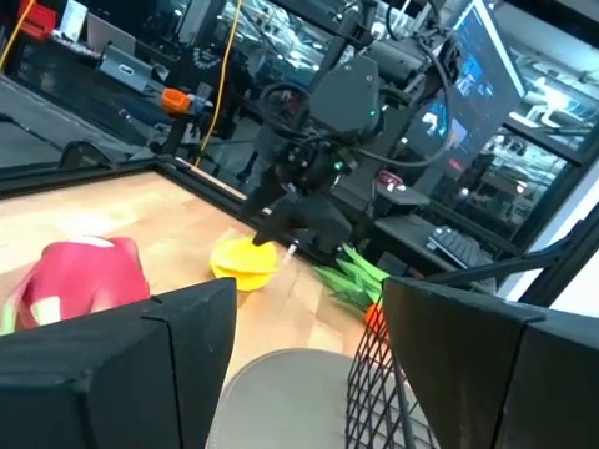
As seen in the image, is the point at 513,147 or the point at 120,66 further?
the point at 513,147

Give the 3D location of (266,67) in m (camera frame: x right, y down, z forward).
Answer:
(-0.259, -1.195, 3.075)

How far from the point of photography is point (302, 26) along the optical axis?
2.968 metres

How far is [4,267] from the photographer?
336 millimetres

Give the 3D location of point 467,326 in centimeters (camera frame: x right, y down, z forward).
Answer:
(3.1, 1.9, 7.7)

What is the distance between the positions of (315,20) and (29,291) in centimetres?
305.6

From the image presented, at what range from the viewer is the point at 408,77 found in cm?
44.7

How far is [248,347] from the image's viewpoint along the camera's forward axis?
42.8cm

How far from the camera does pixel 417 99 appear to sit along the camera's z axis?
0.445 metres

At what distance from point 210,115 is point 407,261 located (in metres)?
1.670

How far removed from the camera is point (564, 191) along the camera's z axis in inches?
114.85

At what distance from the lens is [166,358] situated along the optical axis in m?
0.059

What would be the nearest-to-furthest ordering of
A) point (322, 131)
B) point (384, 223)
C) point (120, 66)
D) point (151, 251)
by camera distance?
point (322, 131), point (151, 251), point (384, 223), point (120, 66)

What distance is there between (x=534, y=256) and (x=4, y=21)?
2.416 meters

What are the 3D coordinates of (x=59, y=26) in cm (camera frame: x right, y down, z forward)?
(-132.5, -109.1, 212.4)

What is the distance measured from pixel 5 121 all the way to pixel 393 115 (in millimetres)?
2934

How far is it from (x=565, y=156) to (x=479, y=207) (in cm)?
62.0

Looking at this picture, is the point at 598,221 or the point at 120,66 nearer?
the point at 598,221

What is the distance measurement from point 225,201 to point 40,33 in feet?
5.857

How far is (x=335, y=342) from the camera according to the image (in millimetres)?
539

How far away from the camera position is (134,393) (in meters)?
0.050

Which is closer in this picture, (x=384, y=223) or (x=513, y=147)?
(x=384, y=223)

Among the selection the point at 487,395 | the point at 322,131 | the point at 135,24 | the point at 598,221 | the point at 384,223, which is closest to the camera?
the point at 487,395
